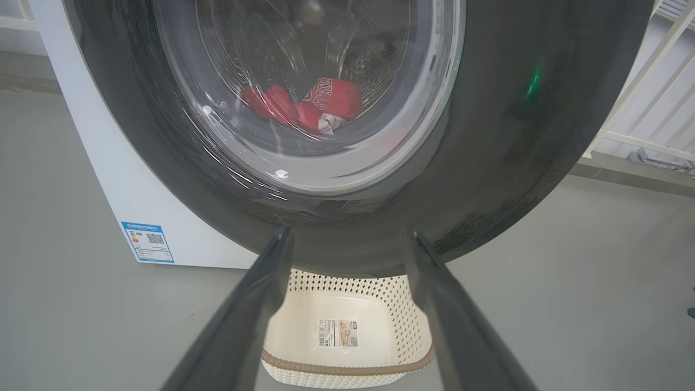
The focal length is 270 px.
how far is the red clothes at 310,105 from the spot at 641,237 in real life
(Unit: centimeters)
approximately 151.1 centimetres
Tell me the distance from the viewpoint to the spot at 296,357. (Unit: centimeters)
approximately 48.2 centimetres
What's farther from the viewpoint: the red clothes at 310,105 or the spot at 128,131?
the red clothes at 310,105
